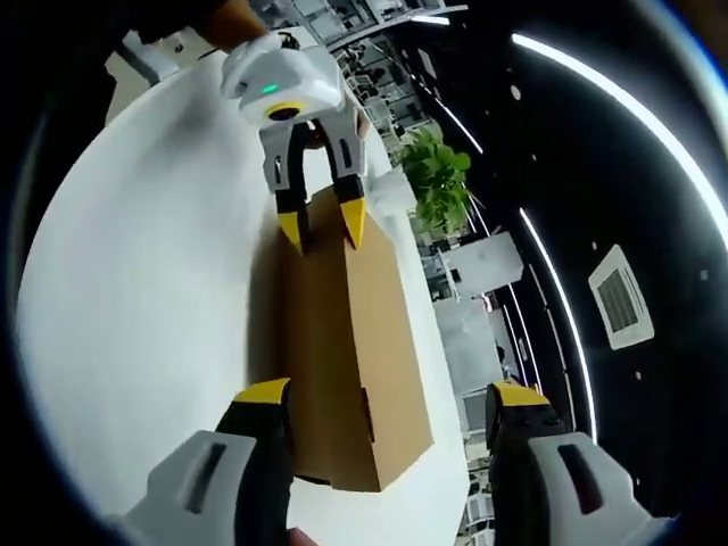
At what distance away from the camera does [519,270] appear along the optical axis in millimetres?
4966

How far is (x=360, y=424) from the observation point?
0.465 feet

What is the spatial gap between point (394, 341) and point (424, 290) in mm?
811

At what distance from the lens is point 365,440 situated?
135 millimetres

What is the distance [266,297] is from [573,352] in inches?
201.08

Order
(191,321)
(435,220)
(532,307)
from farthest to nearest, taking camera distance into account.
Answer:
1. (532,307)
2. (435,220)
3. (191,321)

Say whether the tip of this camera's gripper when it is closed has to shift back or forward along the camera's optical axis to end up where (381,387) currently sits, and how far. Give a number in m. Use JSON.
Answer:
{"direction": "forward", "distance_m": 0.054}

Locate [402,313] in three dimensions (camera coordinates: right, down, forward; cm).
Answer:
(2.7, 4.6, 30.4)

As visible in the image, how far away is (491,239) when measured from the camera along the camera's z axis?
202.88 inches

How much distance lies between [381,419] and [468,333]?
1049mm

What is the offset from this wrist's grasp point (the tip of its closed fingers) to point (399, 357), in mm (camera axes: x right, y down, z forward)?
(8, 30, 117)

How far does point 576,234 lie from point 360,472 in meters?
3.580

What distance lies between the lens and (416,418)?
0.737 ft

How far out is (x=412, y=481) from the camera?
335mm

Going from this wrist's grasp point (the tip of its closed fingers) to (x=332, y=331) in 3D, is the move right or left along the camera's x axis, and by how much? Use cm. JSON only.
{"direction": "left", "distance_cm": 5.0}

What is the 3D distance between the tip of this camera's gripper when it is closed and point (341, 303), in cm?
8.4

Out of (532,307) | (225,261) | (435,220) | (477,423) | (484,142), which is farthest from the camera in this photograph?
(532,307)

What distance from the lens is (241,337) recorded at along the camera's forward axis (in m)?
0.178

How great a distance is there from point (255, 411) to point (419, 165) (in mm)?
698

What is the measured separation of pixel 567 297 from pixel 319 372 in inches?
169.24

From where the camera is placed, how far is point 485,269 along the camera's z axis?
5.177m

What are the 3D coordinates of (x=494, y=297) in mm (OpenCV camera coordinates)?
(2684, 477, 5243)

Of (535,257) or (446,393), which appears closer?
(446,393)

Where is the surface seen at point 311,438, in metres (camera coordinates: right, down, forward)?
(-0.055, 0.127, 0.151)

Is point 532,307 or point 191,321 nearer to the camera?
point 191,321

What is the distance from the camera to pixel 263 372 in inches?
7.28

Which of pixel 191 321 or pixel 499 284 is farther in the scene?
pixel 499 284
